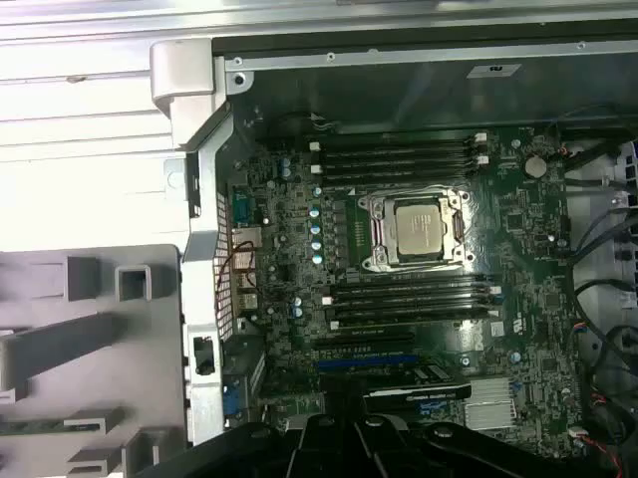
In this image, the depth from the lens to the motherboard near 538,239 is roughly 361 mm.
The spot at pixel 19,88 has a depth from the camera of 374 mm.
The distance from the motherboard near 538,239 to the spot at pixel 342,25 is 274 mm.
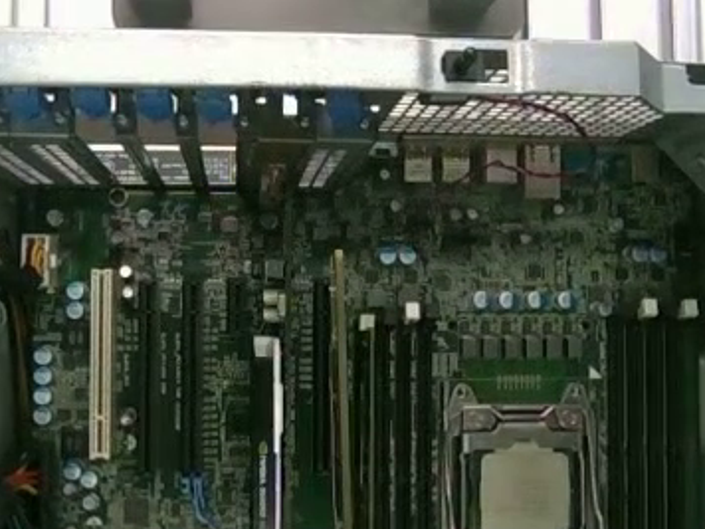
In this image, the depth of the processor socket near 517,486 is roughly 374 mm.
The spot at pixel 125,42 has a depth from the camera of 218 mm.
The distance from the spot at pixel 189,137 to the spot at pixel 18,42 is 68 mm.
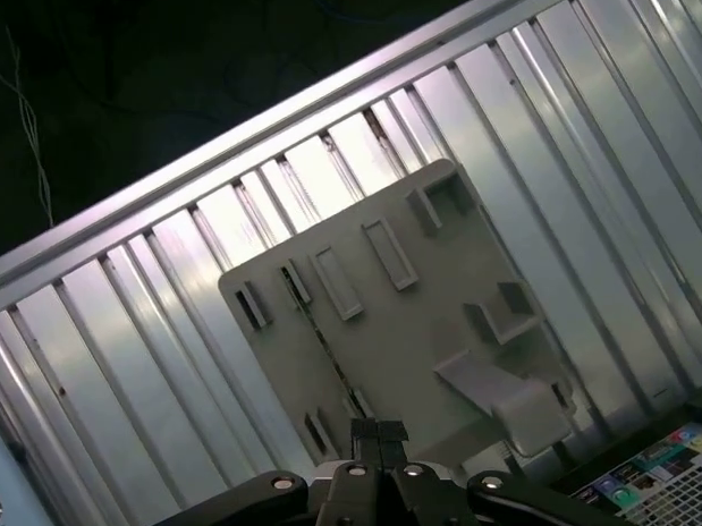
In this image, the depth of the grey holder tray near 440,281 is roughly 349 mm.
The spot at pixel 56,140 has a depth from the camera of 1145 mm.
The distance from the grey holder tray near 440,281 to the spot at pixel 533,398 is 146 mm.
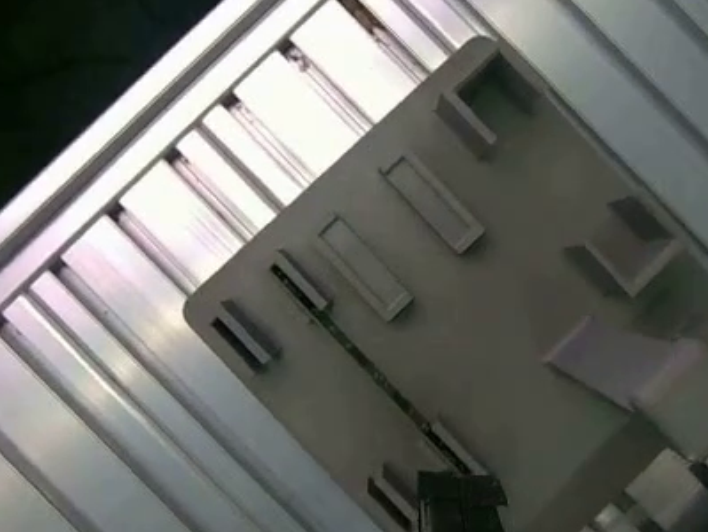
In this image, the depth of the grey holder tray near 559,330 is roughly 342 mm.
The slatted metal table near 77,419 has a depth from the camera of 364 mm.
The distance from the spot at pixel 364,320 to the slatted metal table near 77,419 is 152 mm.
